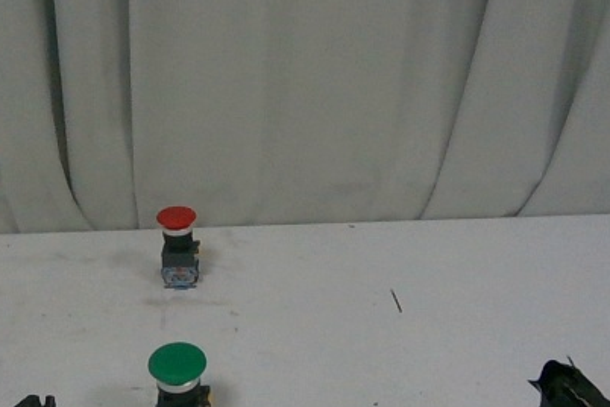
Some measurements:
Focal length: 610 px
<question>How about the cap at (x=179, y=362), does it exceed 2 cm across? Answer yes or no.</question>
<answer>Yes</answer>
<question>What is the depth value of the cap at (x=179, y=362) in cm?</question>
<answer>40.4</answer>
